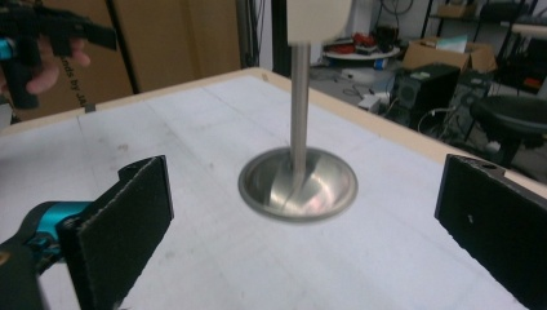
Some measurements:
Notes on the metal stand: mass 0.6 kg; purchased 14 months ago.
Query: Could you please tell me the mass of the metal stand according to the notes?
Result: 0.6 kg
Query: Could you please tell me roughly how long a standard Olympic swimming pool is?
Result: A standard Olympic swimming pool is 50 metres long.
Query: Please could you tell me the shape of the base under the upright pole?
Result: Round, like a disc
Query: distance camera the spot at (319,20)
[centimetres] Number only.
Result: 22.7
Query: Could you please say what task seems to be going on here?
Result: Possibly handling the stand on the table
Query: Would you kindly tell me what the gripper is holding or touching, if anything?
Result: The gripper doesn't appear to be holding or touching anything, as its jaws are wide open.
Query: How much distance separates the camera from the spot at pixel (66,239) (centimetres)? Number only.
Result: 5.3
